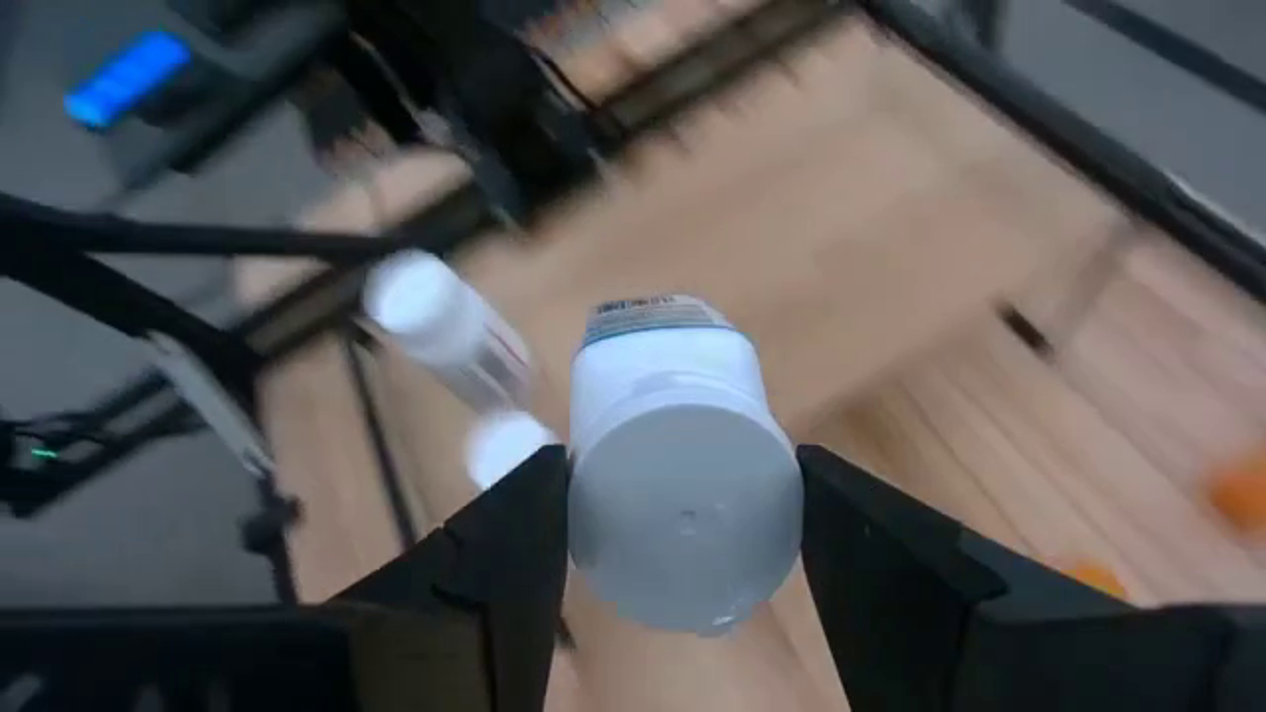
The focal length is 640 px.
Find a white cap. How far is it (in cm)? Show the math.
Pixel: (507, 436)
Edges: (467, 464), (535, 420)
Span in the image = √((535 - 467)² + (464 - 420)²) = 81 px
Actual span ≈ 3.6 cm
Distance from the camera = focal length × actual span / span in the image = 640 × 3.6 / 81 = 28.4 cm
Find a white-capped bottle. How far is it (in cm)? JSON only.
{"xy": [424, 305], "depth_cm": 30.8}
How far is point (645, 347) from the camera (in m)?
0.116
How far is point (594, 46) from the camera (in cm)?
72.5
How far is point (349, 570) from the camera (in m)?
0.531
